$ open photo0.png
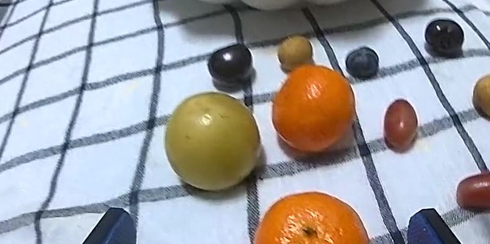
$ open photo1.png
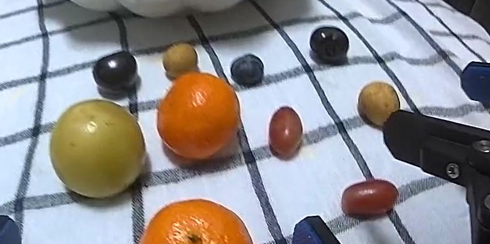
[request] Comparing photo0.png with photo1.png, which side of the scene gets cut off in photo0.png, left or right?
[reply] right
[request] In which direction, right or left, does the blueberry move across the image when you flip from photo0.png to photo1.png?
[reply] left
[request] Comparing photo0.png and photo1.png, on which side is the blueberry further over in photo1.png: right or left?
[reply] left
